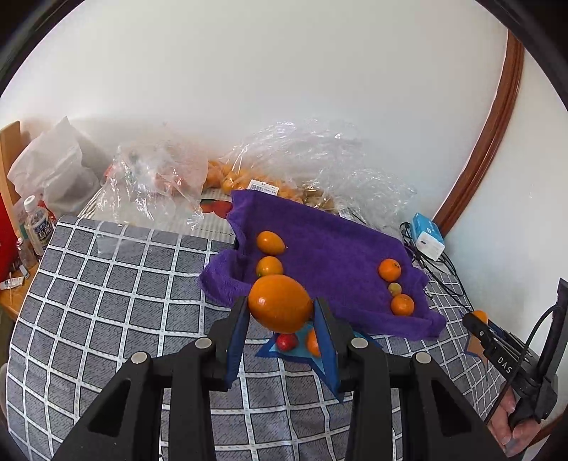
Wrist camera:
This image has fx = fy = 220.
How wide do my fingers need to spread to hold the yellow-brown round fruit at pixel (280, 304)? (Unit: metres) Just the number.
0.034
